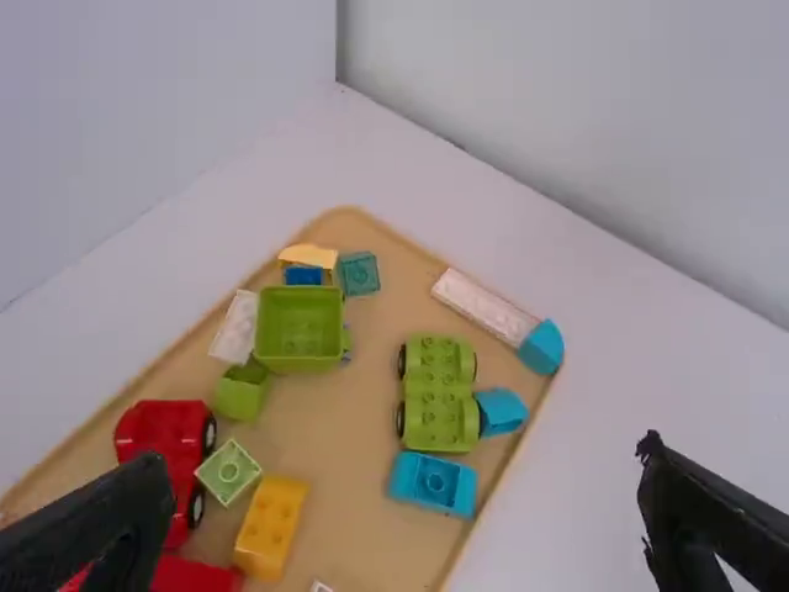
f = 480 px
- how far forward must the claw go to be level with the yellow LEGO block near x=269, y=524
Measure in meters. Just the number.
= 0.143
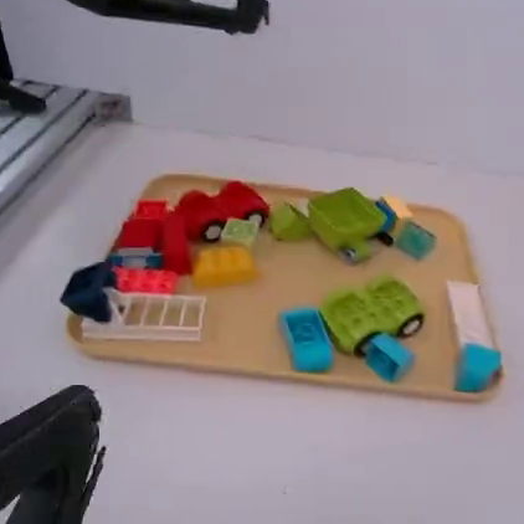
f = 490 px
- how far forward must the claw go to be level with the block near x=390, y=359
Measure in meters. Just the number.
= 0.247
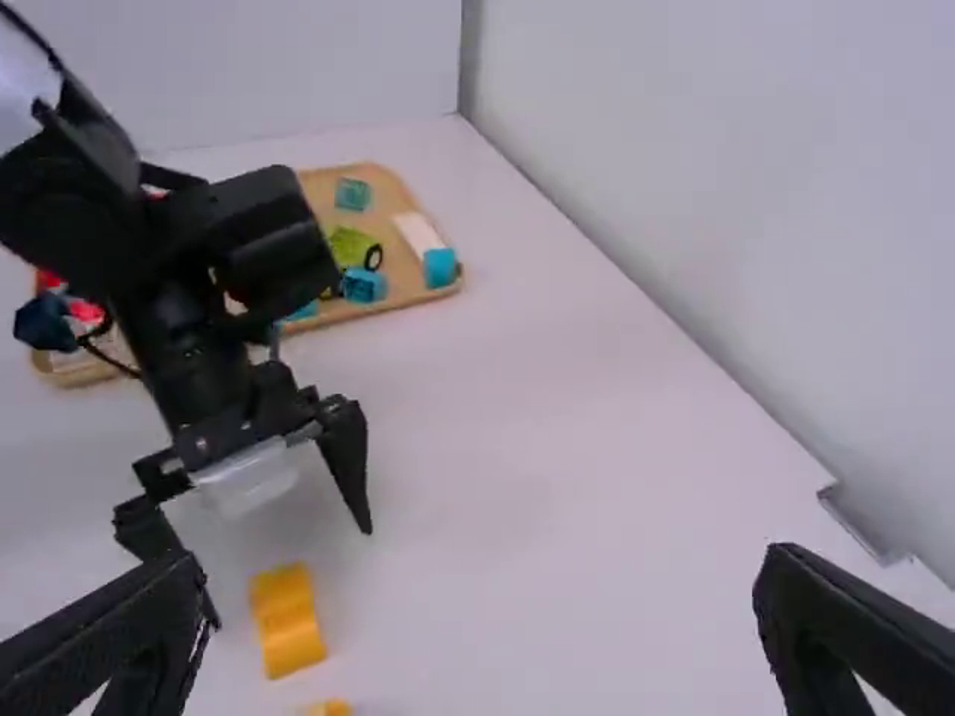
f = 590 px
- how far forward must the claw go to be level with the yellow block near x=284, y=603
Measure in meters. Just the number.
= 0.170
